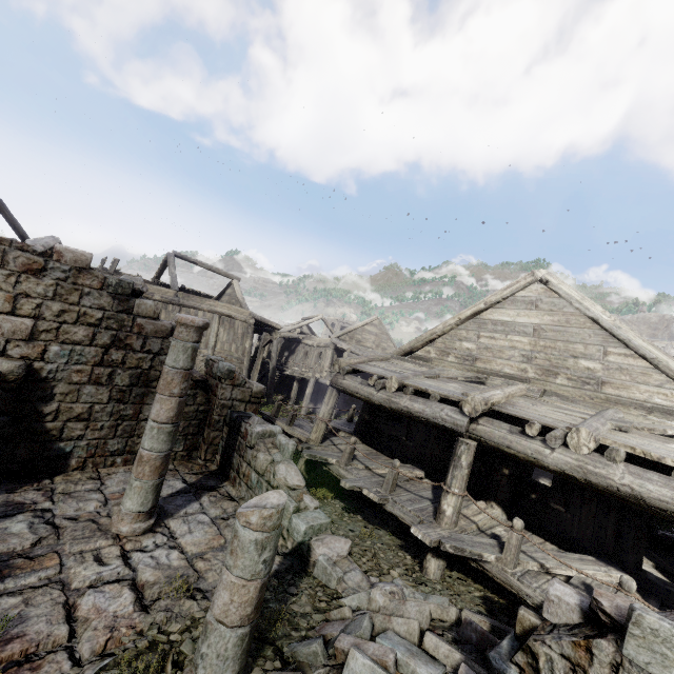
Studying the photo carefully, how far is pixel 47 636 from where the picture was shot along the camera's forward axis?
391 centimetres

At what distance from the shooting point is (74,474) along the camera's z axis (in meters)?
7.36

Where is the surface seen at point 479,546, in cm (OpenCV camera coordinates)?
(262, 385, 620)

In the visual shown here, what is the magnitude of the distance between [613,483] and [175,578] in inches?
273

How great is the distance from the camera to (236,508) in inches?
301

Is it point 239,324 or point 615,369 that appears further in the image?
point 239,324

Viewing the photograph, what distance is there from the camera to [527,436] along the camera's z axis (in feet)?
21.1

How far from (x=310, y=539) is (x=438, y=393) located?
4.10m

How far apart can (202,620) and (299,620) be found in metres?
1.34

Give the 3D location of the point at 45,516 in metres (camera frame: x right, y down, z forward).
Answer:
(-5.10, 3.14, 5.90)

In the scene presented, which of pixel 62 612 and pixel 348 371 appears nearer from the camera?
pixel 62 612

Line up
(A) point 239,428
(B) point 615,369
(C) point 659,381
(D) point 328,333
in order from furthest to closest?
(D) point 328,333, (A) point 239,428, (B) point 615,369, (C) point 659,381

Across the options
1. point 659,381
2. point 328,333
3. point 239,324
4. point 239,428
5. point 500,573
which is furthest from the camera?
point 328,333

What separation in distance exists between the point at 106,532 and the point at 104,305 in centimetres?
451

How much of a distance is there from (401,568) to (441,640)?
2847 millimetres

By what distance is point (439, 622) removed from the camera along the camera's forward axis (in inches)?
187

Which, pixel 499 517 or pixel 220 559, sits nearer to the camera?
pixel 220 559

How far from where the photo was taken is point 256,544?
351cm

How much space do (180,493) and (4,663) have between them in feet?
13.6

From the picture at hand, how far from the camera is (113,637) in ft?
13.4

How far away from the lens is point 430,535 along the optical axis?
6227mm

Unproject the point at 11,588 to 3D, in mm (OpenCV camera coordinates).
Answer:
(-4250, 3275, 4395)

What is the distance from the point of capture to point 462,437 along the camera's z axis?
6965 millimetres
